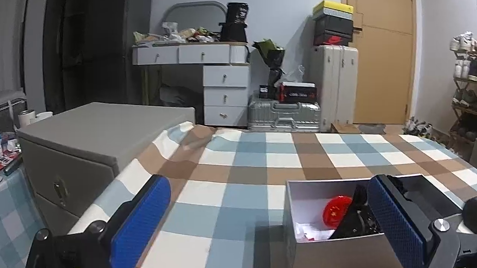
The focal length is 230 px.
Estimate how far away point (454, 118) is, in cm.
158.6
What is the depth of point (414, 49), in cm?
210.5
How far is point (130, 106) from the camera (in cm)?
61.8
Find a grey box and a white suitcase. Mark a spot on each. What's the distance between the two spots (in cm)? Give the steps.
Grey box: at (325, 262), depth ≈ 15.5 cm
White suitcase: at (333, 64), depth ≈ 163.1 cm
Gap in the image plane ≈ 64.0 cm
Depth gap = 163.1 - 15.5 = 147.6 cm
Distance = √(gap in the image plane² + depth gap²) = √(64.0² + 147.6²) = 160.9 cm
